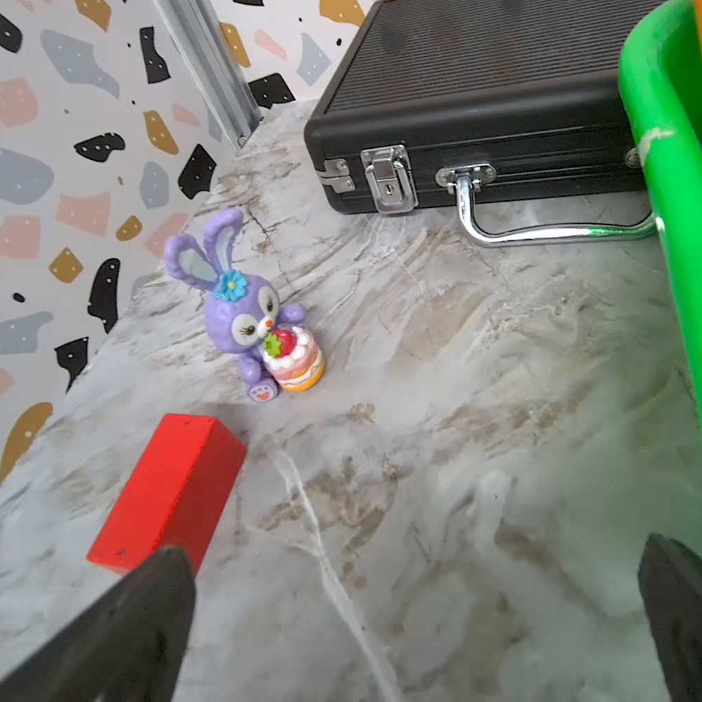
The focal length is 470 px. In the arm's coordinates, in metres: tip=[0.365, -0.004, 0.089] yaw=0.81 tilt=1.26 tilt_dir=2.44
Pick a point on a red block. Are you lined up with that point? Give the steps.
Red block: pixel (174, 497)
Spot straight below the gripper: (468, 645)
Offset right in the image ≈ -0.106 m
Offset up in the image ≈ 0.043 m
Image right, in the arm's axes = (cos(yaw), sin(yaw)) = (cos(0.81), sin(0.81)) = (0.689, 0.724)
Image up, in the arm's axes = (-sin(yaw), cos(yaw)) = (-0.724, 0.689)
Move = offset right × image right + offset up × image up = -0.106 × (0.689, 0.724) + 0.043 × (-0.724, 0.689) = (-0.104, -0.047) m
New position = tip + move = (0.365, -0.004) + (-0.104, -0.047) = (0.261, -0.051) m
Length of the move = √((-0.104)² + (-0.047)²) = 0.114 m
Lined up (within 0.02 m)? 0.114 ≥ 0.02, so no
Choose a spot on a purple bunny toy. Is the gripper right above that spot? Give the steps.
Purple bunny toy: pixel (249, 315)
Spot straight below the gripper: (468, 645)
Offset right in the image ≈ -0.084 m
Offset up in the image ≈ 0.110 m
Image right, in the arm's axes = (cos(yaw), sin(yaw)) = (cos(0.81), sin(0.81)) = (0.689, 0.724)
Image up, in the arm's axes = (-sin(yaw), cos(yaw)) = (-0.724, 0.689)
Move = offset right × image right + offset up × image up = -0.084 × (0.689, 0.724) + 0.110 × (-0.724, 0.689) = (-0.138, 0.015) m
New position = tip + move = (0.365, -0.004) + (-0.138, 0.015) = (0.227, 0.011) m
Length of the move = √((-0.138)² + 0.015²) = 0.139 m
Lined up (within 0.02 m)? 0.139 ≥ 0.02, so no
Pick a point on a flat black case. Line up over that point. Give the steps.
Flat black case: pixel (481, 84)
Spot straight below the gripper: (468, 645)
Offset right in the image ≈ 0.034 m
Offset up in the image ≈ 0.223 m
Image right, in the arm's axes = (cos(yaw), sin(yaw)) = (cos(0.81), sin(0.81)) = (0.689, 0.724)
Image up, in the arm's axes = (-sin(yaw), cos(yaw)) = (-0.724, 0.689)
Move = offset right × image right + offset up × image up = 0.034 × (0.689, 0.724) + 0.223 × (-0.724, 0.689) = (-0.138, 0.178) m
New position = tip + move = (0.365, -0.004) + (-0.138, 0.178) = (0.227, 0.174) m
Length of the move = √((-0.138)² + 0.178²) = 0.225 m
Lined up to begin with (within 0.02 m)? 0.225 ≥ 0.02, so no
